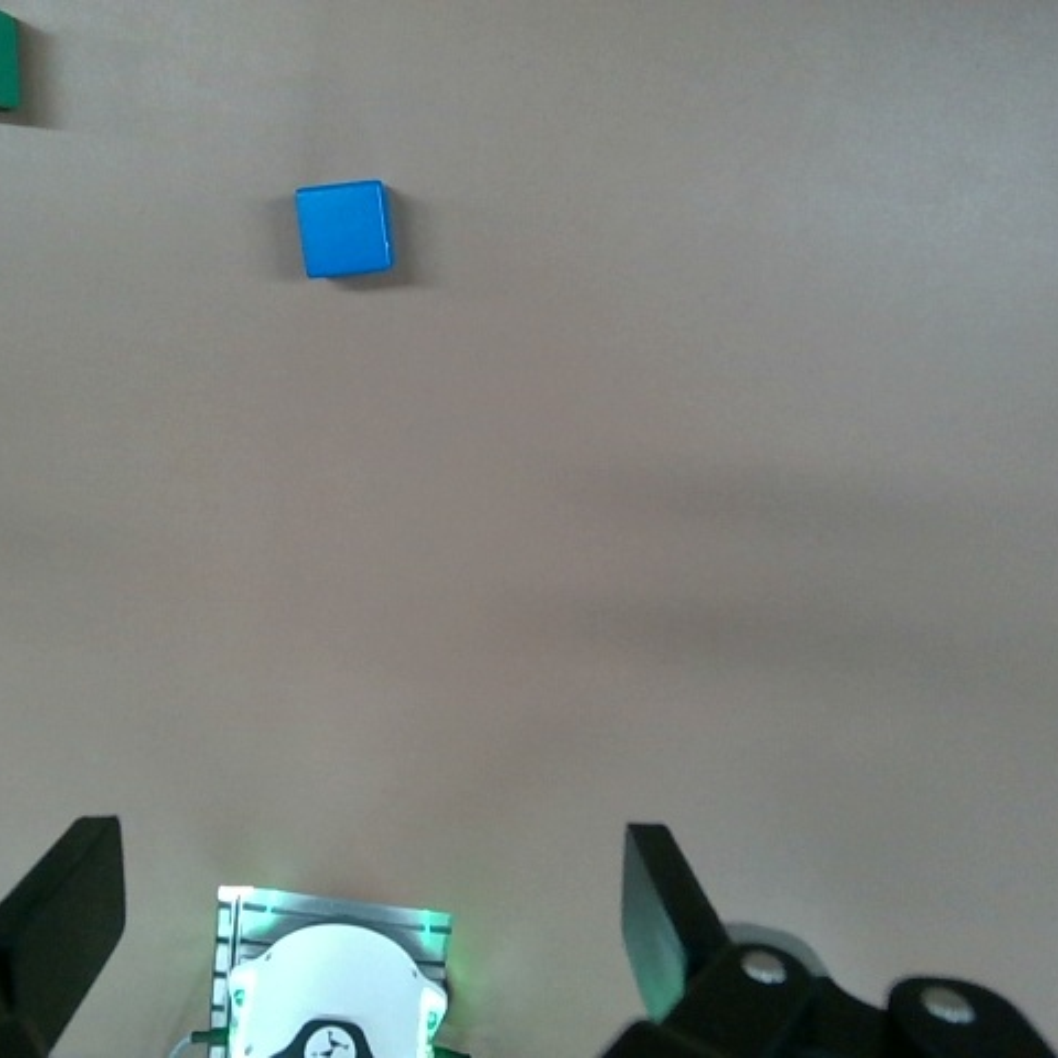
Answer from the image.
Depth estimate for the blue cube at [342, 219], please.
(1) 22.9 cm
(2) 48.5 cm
(2) 48.5 cm
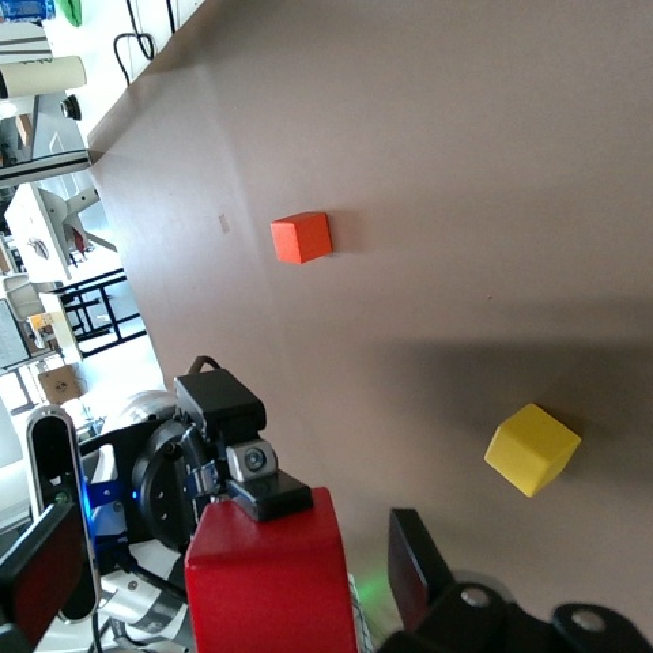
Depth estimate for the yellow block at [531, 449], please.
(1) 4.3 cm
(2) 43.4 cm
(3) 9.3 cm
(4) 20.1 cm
(2) 43.4 cm
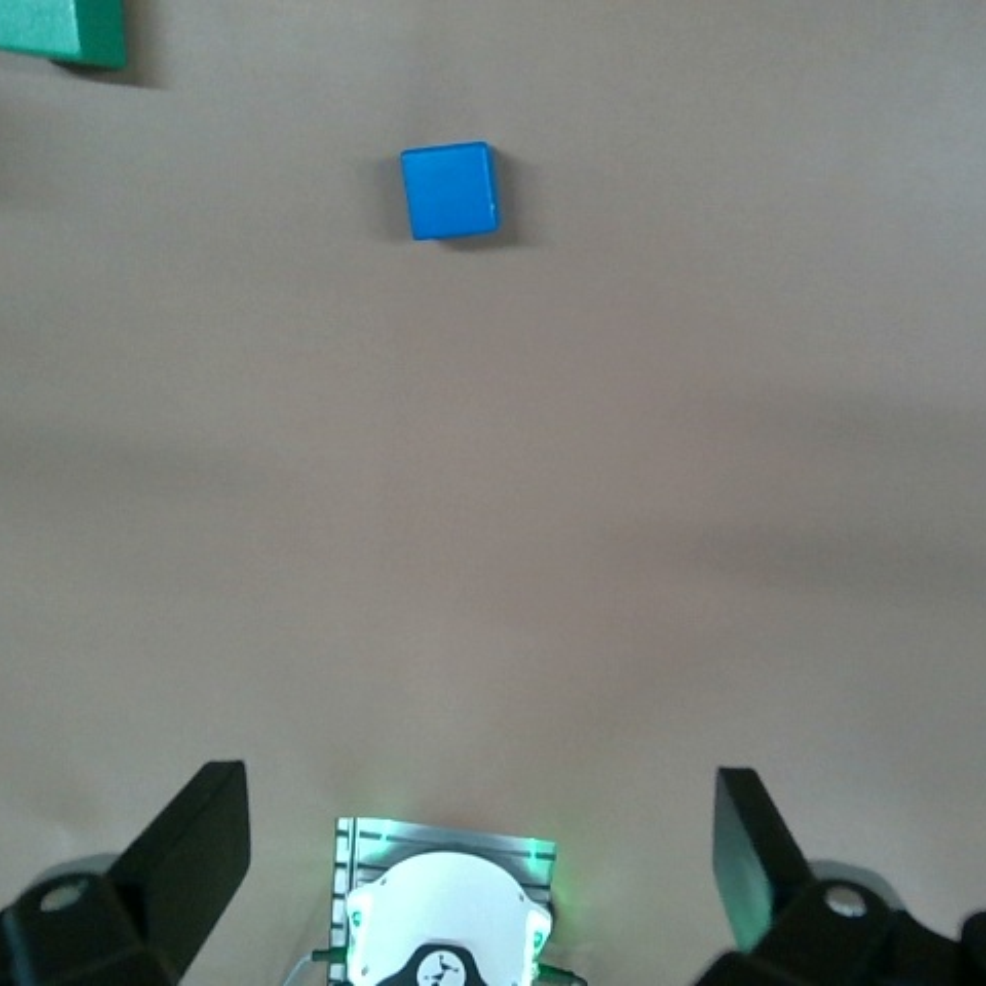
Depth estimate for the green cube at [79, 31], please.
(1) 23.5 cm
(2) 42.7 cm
(2) 42.7 cm
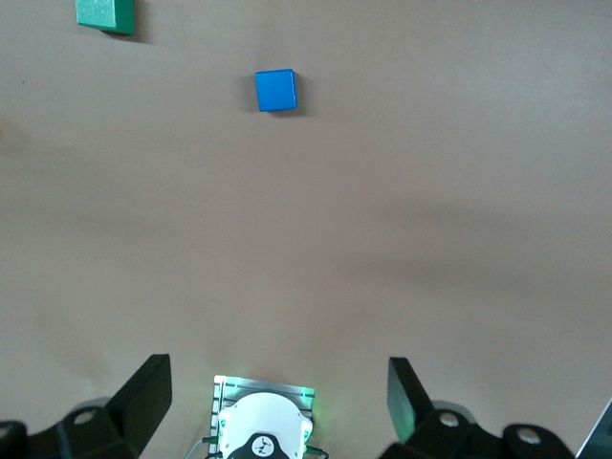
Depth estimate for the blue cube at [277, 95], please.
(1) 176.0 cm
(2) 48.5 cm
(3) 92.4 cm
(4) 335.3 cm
(2) 48.5 cm
